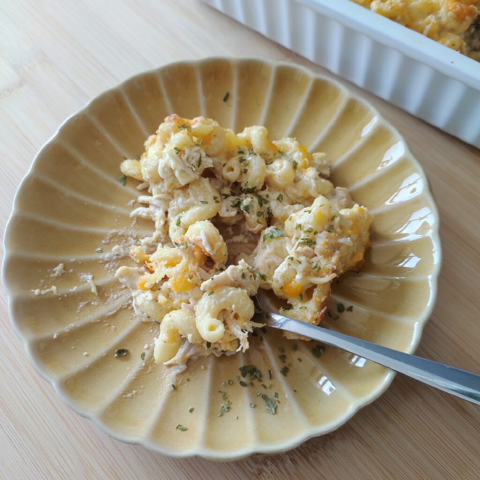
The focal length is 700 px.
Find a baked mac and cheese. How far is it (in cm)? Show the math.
Location: (235, 234)
Endpoints: (133, 307), (327, 167)
Apparent size = √((327 − 133)² + (307 − 167)²) = 239 px
True size ≈ 10.8 cm
Distance = focal length × true size ÷ apparent size = 700 × 10.8 ÷ 239 = 31.6 cm
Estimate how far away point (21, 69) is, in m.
0.404
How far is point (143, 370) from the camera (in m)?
0.299
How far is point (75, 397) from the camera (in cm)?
28.4
